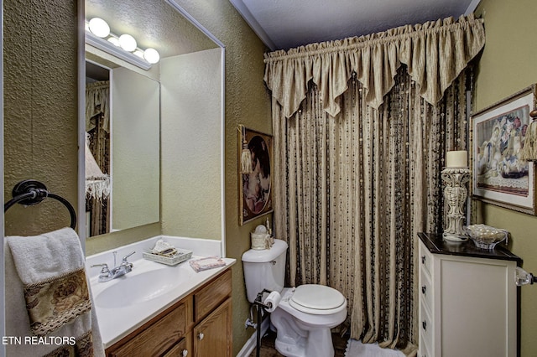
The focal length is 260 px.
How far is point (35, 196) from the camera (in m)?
0.723
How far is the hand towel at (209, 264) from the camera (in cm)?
157.5
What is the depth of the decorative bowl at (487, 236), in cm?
151.9
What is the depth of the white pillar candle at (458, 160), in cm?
179.2
